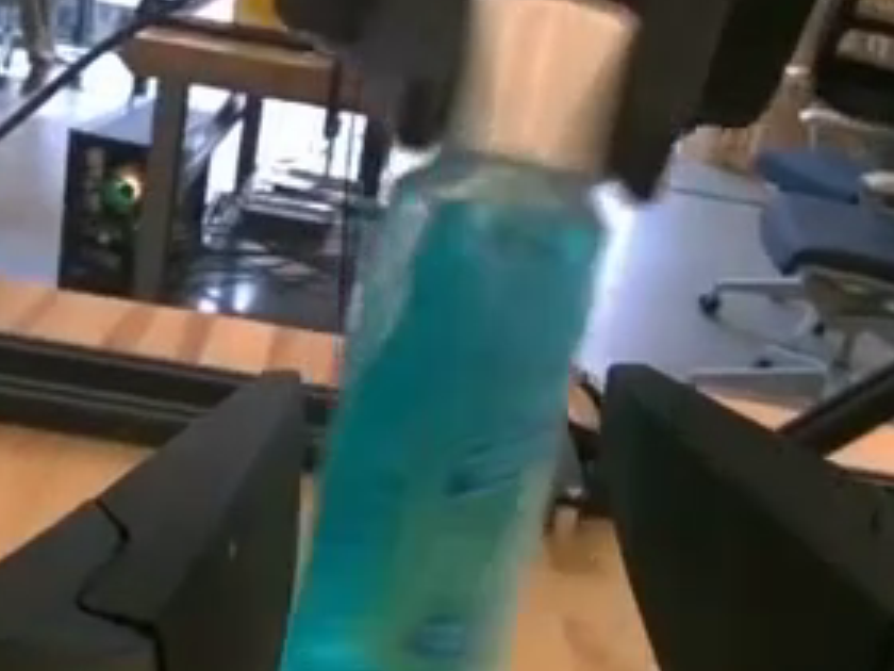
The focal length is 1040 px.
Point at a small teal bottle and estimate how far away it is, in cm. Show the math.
Position in the image: (480, 263)
Opposite edges: (350, 337), (565, 382)
Size in the image = sqrt((565 - 350)**2 + (382 - 337)**2) = 220 px
Real size ~ 2.5 cm
Distance from the camera = focal length * real size / size in the image = 1040 * 2.5 / 220 = 11.8 cm
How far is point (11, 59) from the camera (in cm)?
428.7
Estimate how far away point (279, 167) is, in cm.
295.1
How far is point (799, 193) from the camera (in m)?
2.710
